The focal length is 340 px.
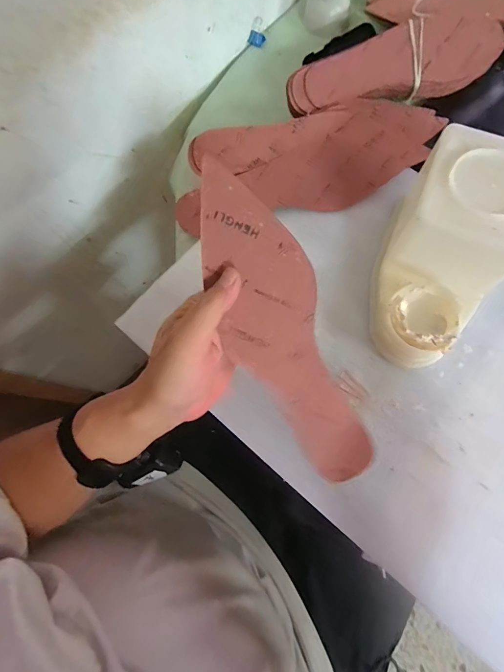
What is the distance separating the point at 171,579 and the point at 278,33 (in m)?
0.733

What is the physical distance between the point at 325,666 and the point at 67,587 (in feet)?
1.018

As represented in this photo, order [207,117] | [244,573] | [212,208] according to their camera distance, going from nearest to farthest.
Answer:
[212,208]
[244,573]
[207,117]

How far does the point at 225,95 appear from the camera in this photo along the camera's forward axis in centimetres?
50.5

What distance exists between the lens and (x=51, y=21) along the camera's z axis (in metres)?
0.338

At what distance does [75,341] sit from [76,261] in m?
0.208

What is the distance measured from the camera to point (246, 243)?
0.245 metres

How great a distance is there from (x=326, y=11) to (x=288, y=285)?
0.508 metres

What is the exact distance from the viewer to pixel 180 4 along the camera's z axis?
1.349ft

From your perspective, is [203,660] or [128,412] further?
[203,660]

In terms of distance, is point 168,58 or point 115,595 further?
point 168,58

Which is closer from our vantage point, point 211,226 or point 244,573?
point 211,226

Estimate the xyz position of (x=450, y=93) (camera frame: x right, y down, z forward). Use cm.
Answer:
(27.9, -34.2, 44.2)

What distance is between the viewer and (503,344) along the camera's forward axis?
1.098ft

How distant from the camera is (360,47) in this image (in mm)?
385

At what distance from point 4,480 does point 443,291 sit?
1.473 feet

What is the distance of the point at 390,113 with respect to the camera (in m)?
0.383

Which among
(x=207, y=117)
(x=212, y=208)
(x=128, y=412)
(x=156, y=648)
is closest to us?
(x=212, y=208)

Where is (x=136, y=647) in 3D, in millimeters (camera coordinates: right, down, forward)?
(-93, 252, 296)

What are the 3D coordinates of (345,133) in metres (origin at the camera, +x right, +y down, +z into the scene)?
(0.112, -0.244, 0.386)

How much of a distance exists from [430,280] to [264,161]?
24.5 cm

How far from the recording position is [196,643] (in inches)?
12.17

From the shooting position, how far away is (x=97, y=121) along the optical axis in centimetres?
44.2
